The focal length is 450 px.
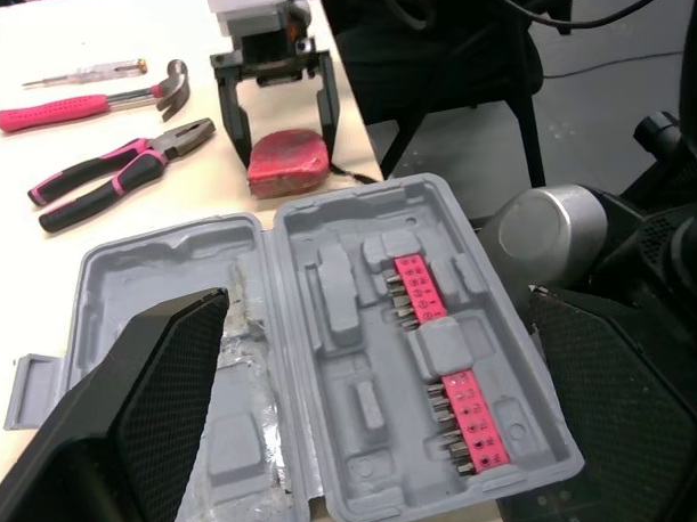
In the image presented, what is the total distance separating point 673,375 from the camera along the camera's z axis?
62mm

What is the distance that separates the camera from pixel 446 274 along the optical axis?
0.260 metres

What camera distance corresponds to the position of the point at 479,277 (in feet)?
0.843

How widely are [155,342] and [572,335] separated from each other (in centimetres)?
7.3

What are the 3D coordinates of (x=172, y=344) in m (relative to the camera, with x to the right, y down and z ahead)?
(-0.028, 0.013, 0.071)

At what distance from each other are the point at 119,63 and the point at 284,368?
409 millimetres

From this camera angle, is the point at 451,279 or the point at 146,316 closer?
the point at 146,316

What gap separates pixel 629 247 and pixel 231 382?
27.6cm

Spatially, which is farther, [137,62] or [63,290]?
[137,62]

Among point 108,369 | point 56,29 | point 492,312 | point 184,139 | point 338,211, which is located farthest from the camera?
point 56,29

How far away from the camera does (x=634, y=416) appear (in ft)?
0.218

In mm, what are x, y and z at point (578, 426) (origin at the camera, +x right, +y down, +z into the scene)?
(42, 30, 81)

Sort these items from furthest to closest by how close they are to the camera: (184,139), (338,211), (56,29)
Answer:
(56,29), (184,139), (338,211)

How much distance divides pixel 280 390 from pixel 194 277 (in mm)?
100

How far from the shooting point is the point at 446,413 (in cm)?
22.0

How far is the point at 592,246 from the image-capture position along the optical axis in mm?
350

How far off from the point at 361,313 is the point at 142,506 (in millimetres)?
197

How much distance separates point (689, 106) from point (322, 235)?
207 mm

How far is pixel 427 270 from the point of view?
0.269m

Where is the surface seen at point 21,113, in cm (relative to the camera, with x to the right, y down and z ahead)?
(-30.9, -13.9, 41.5)

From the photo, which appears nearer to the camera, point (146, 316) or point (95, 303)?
point (146, 316)

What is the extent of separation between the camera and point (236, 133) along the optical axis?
326 mm

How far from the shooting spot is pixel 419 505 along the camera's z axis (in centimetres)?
19.4
